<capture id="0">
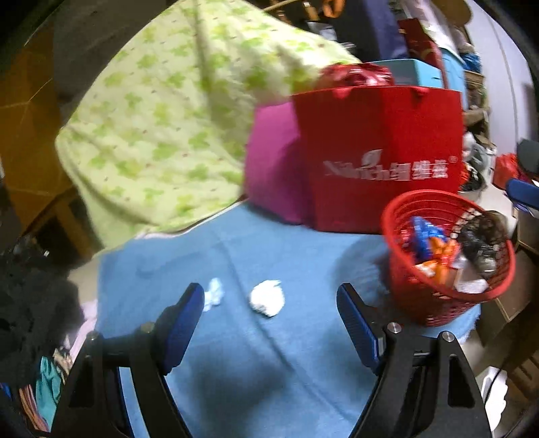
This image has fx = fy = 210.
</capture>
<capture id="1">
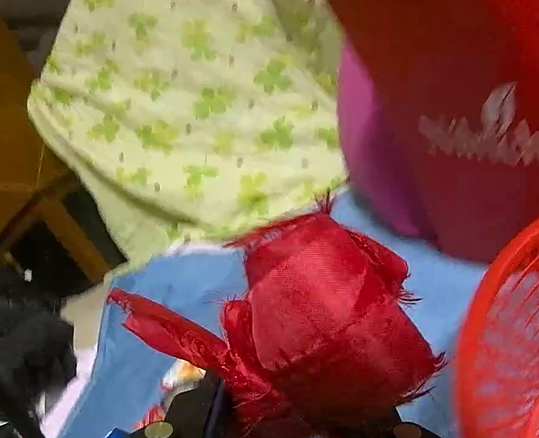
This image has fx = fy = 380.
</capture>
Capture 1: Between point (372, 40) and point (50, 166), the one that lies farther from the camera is point (50, 166).
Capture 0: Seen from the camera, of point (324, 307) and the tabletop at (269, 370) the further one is point (324, 307).
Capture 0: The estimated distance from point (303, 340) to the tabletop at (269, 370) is 0.072 meters.
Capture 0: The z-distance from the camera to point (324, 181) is 0.408 meters.
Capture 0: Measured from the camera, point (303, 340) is 0.292 meters away.
